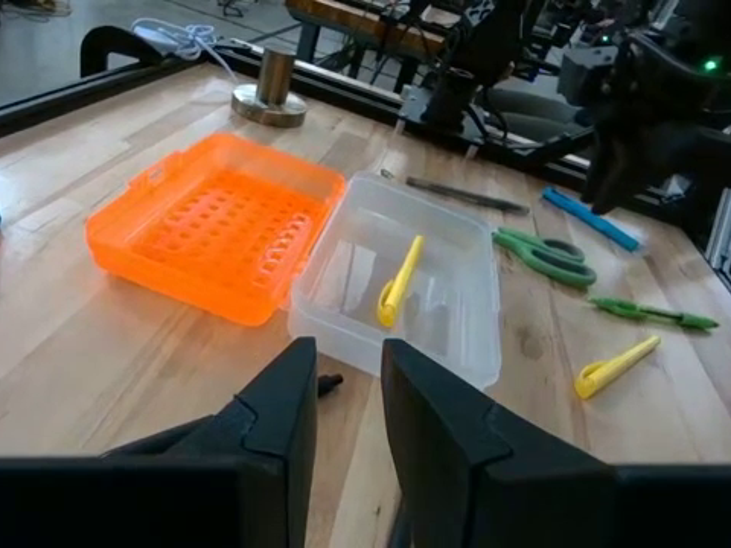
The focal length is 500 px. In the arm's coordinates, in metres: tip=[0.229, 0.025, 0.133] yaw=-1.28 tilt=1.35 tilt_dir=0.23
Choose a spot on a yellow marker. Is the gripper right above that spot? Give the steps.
Yellow marker: at (399, 280)
Spot straight below the gripper: below the image
Error right in the image: about 0.085 m
Error up in the image: about 0.232 m
Image right, in the arm's axes = (cos(yaw), sin(yaw)) = (cos(-1.28), sin(-1.28)) = (0.287, -0.958)
Image up, in the arm's axes = (-sin(yaw), cos(yaw)) = (0.958, 0.287)
Move = error right * image right + error up * image up = 0.085 * (0.287, -0.958) + 0.232 * (0.958, 0.287) = (0.247, -0.015) m
Goal = tip + move = (0.229, 0.025) + (0.247, -0.015) = (0.476, 0.010) m
Distance to move = sqrt(0.247^2 + (-0.015)^2) = 0.247 m
Lined up (within 0.02 m)? 0.247 >= 0.02, so no
